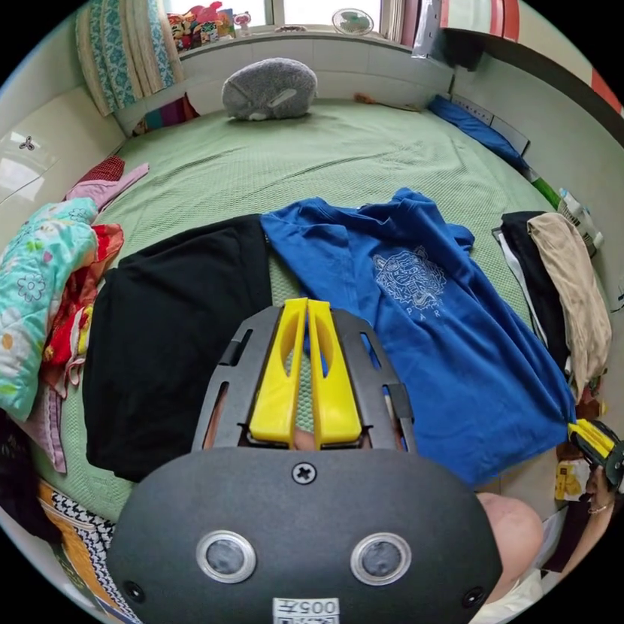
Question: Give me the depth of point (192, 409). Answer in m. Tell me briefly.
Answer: From where the picture was taken, point (192, 409) is about 0.244 meters away.

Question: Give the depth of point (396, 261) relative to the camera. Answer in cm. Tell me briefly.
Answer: Seen from the camera, point (396, 261) lies at a depth of 41.3 centimeters.

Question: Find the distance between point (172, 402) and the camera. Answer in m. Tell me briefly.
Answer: Point (172, 402) has a depth from the camera of 0.240 meters.

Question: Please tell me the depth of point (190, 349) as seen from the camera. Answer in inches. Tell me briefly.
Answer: In camera coordinates, point (190, 349) has a depth of 10.8 inches.

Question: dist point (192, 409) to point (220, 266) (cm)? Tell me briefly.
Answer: The straight-line distance between point (192, 409) and point (220, 266) is 22.8 centimeters.

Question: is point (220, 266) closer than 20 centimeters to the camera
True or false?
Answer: False.

